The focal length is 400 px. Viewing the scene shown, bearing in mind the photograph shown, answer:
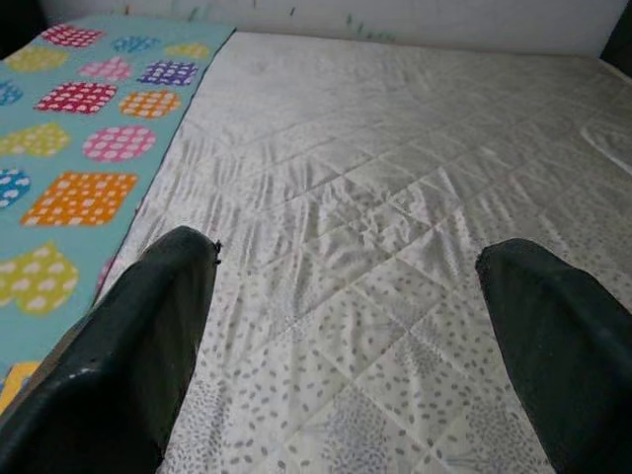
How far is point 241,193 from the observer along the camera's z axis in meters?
0.66

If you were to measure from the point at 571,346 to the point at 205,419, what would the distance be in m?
0.39

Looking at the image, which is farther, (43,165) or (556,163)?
(556,163)

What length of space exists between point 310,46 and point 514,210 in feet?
2.70

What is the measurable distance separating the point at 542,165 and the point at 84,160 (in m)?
0.86

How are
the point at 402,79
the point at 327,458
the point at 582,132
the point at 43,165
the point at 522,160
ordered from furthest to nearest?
the point at 402,79
the point at 582,132
the point at 522,160
the point at 43,165
the point at 327,458

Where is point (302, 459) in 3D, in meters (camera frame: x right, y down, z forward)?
(-0.011, 0.207, 0.372)

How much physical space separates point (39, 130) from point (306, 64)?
0.65m

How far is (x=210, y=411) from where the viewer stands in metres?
0.40

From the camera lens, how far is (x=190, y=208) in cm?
62.4

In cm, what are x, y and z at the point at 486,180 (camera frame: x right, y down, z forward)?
(31.5, -10.0, 74.1)

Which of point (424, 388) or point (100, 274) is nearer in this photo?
point (424, 388)

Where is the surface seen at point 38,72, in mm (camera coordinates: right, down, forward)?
(-632, -371, 925)

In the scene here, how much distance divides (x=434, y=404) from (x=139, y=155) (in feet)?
2.05

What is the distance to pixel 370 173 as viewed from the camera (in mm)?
728

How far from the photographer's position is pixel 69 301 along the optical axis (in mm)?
484

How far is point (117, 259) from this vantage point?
54.0 cm

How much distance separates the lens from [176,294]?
7.2cm

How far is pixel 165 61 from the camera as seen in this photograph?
3.373 feet

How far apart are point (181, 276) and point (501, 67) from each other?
1.36 metres

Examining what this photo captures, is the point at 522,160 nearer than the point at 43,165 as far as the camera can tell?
No

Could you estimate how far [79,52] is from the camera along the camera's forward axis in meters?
1.02

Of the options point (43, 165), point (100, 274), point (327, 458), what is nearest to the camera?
point (327, 458)
